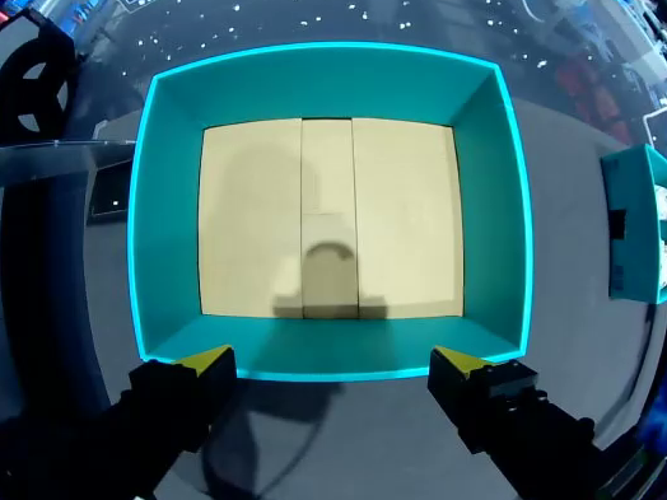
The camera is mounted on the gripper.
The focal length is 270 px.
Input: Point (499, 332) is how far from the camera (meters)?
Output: Approx. 0.239 meters.
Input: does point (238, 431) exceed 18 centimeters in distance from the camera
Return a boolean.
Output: True
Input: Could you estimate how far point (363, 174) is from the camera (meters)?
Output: Approx. 0.332 meters.
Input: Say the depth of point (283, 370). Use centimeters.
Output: Approx. 20.0 centimeters.
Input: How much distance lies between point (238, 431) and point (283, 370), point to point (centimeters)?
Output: Approx. 26.2 centimeters.
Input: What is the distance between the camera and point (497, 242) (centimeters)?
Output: Approx. 25.0 centimeters.
